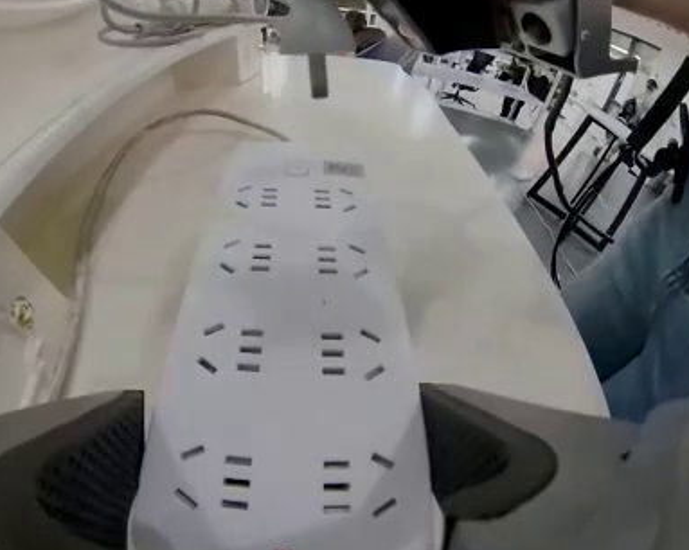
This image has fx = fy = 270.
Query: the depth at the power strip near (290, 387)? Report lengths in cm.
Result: approx. 9.0 centimetres
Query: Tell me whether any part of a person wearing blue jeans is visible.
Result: Yes, at the right.
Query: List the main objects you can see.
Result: There is a white power strip, a pale cable, two dark gripper jaws and a black-framed stand.
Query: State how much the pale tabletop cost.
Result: I can't tell its price from a photo.
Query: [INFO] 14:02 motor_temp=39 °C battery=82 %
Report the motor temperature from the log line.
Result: 39 °C
